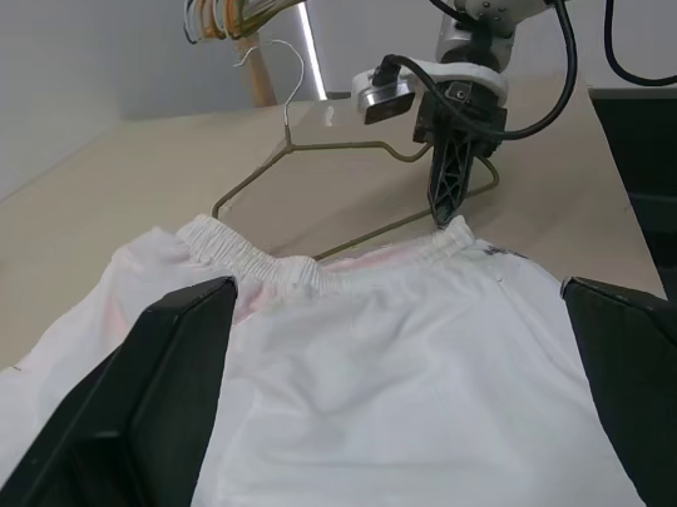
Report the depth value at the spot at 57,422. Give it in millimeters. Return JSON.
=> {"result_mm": 62}
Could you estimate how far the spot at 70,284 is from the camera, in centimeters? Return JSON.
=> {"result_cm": 46.5}
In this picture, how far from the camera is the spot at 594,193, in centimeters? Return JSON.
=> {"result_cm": 41.6}
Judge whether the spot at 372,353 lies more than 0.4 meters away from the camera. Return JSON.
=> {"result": false}
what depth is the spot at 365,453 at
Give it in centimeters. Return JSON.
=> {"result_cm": 25.0}
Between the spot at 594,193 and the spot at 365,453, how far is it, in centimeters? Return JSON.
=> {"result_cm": 30.6}
